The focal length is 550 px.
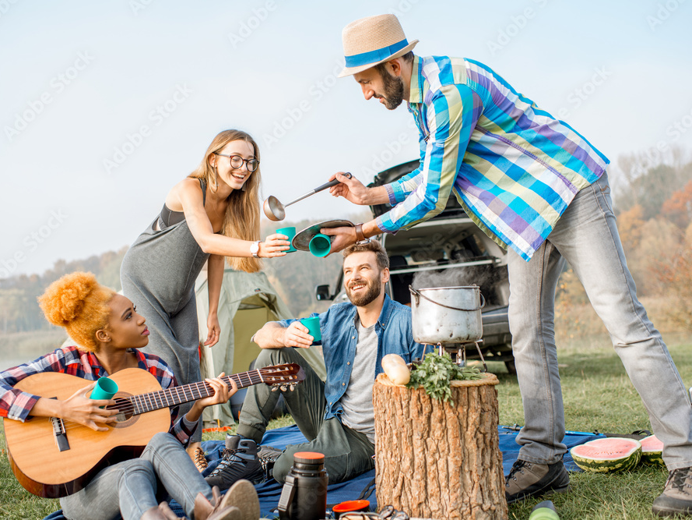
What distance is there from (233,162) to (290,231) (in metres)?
0.71

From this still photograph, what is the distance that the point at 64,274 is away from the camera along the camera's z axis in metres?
2.78

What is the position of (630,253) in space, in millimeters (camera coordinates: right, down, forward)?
(10281, -226, 19815)

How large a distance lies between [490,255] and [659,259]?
11.6m

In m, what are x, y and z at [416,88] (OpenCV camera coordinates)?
(0.31, -0.77, 2.47)

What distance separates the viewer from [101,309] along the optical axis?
268 cm

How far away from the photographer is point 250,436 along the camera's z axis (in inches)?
134

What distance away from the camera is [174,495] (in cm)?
219

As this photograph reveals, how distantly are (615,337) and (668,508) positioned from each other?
685mm

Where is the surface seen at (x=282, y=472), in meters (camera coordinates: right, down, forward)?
(-0.36, 1.18, 3.08)

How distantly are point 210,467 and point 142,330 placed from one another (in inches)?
42.2

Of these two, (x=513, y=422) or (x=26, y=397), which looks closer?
(x=26, y=397)

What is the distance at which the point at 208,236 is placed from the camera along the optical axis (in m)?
3.08

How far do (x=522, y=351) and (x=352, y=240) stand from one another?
0.98m

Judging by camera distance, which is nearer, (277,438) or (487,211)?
(487,211)

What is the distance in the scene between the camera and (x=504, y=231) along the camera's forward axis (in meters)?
2.47

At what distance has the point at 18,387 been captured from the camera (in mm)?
2491

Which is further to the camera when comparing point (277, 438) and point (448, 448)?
point (277, 438)

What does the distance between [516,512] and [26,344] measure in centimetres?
1629

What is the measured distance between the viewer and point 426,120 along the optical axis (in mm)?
2498

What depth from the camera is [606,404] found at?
5.19m
